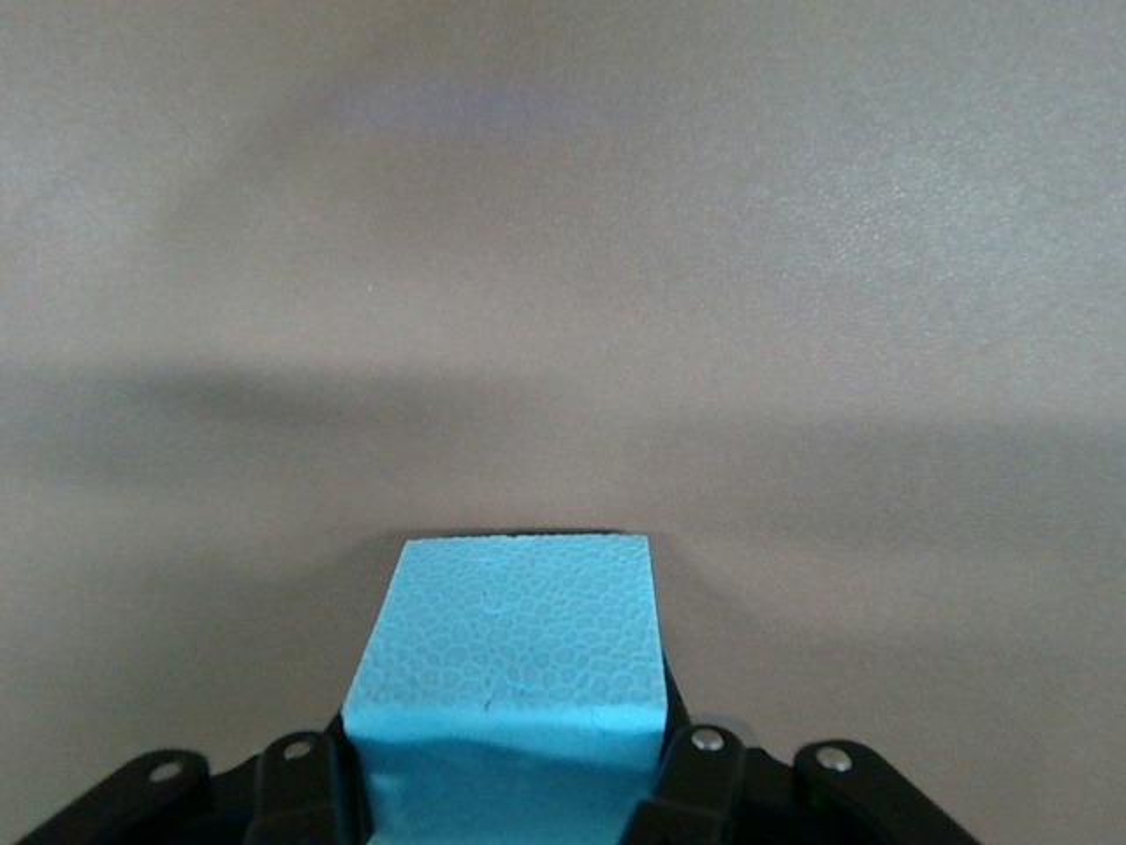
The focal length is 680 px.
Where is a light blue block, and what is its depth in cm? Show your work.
Pixel: (505, 705)
Opposite edges: (350, 690), (664, 690)
Size in the image = 664 - 350 = 314 px
True size ≈ 5.5 cm
Distance = focal length × true size / size in the image = 680 × 5.5 / 314 = 11.9 cm
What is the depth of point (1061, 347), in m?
0.164
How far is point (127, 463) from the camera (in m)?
0.186
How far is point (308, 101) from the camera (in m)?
0.167
